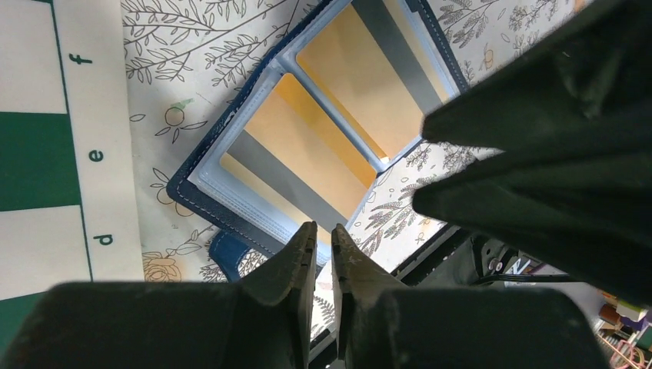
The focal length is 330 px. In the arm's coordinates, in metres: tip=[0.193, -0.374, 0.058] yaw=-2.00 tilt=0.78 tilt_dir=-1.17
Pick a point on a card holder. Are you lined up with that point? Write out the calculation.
Card holder: at (317, 126)
Spot straight below the gripper: (290, 207)
Gap right in the picture ≈ 0.016 m
Gap up in the picture ≈ 0.042 m
Picture right, in the arm's axes = (cos(yaw), sin(yaw)) = (cos(-2.00), sin(-2.00)) = (-0.416, -0.909)
Picture up, in the arm's axes = (-sin(yaw), cos(yaw)) = (0.909, -0.416)
Move = gap right × picture right + gap up × picture up = 0.016 × (-0.416, -0.909) + 0.042 × (0.909, -0.416) = (0.032, -0.032) m
Goal = tip + move = (0.193, -0.374) + (0.032, -0.032) = (0.225, -0.406) m
Length of the move = √(0.032² + (-0.032)²) = 0.045 m
Lined up (within 0.02 m)? 0.045 ≥ 0.02, so no
